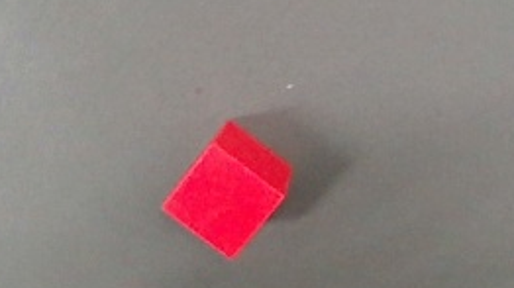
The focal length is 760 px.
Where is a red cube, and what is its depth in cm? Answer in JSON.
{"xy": [234, 185], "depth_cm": 29.1}
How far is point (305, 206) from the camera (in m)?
0.330
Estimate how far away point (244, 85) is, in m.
0.318
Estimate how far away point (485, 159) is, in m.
0.320
